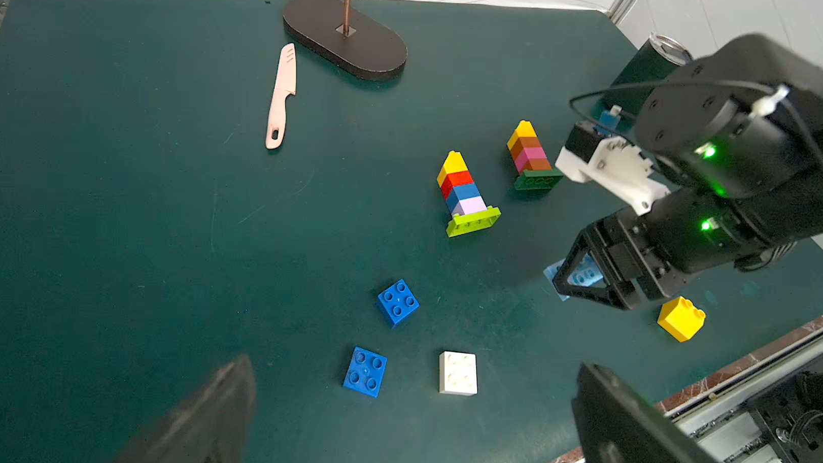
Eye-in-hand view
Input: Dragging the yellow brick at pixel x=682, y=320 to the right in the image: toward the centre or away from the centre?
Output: away from the centre
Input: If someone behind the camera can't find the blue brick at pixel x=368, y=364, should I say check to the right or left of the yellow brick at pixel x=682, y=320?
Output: left
